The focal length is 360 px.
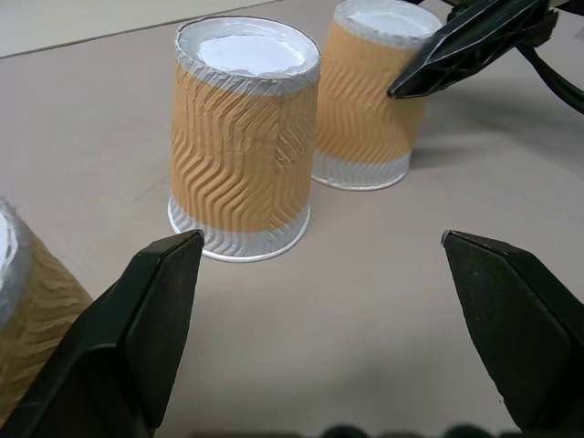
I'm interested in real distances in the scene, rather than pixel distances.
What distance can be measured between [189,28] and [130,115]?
11.9cm

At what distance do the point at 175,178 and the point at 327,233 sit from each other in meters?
0.082

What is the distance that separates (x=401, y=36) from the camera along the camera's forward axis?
170 mm

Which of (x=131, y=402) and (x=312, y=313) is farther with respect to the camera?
(x=312, y=313)

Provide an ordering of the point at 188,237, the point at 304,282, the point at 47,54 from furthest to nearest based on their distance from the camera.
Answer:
the point at 47,54
the point at 304,282
the point at 188,237

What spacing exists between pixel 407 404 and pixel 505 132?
0.248 metres

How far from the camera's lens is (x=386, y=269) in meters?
0.182

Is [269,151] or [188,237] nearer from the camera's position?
[188,237]

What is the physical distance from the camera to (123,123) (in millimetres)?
229

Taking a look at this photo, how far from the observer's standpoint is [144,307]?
6.4 cm

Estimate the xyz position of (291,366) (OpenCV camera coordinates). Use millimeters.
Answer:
(0, 58, 141)

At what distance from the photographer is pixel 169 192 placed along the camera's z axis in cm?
19.8

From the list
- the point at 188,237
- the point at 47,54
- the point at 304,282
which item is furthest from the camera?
the point at 47,54

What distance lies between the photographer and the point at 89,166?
201 mm

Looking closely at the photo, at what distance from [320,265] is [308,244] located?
0.048 ft

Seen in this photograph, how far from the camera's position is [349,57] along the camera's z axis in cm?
17.8

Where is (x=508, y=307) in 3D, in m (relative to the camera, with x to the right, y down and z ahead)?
(0.045, 0.018, 0.074)

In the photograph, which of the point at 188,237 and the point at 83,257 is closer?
the point at 188,237

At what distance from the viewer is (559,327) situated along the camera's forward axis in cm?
6.0

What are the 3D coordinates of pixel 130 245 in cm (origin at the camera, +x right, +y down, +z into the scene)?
(-7.7, 1.2, 17.0)

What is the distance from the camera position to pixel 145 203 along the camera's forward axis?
0.622 feet

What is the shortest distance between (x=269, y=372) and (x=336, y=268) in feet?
0.200

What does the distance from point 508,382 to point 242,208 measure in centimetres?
11.3
